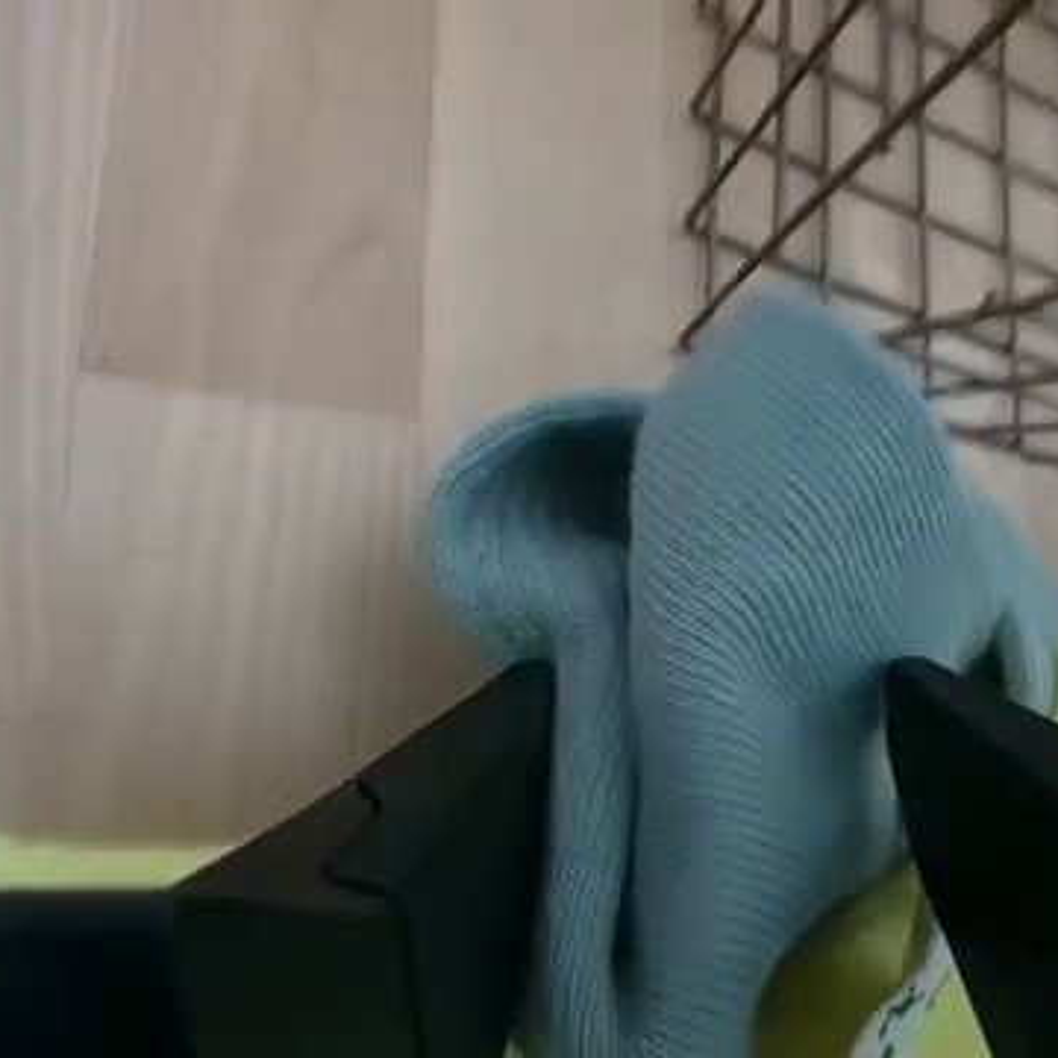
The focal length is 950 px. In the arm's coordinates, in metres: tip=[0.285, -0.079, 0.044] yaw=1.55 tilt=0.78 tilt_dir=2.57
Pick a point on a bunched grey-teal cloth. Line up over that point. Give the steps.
Bunched grey-teal cloth: pixel (768, 559)
Spot straight below the gripper: (715, 698)
Gap right in the image ~ -0.006 m (measured in the arm's xy plane; from this camera angle, the point appears right of the landing spot)
Gap up in the image ~ 0.011 m
Image right, in the arm's axes = (cos(yaw), sin(yaw)) = (cos(1.55), sin(1.55)) = (0.021, 1.000)
Image up, in the arm's axes = (-sin(yaw), cos(yaw)) = (-1.000, 0.021)
Move = gap right * image right + gap up * image up = -0.006 * (0.021, 1.000) + 0.011 * (-1.000, 0.021) = (-0.011, -0.006) m
Target = tip + move = (0.285, -0.079) + (-0.011, -0.006) = (0.274, -0.085) m
Distance to move = sqrt((-0.011)**2 + (-0.006)**2) = 0.013 m
Already lined up (within 0.02 m)? 0.013 < 0.02, so yes
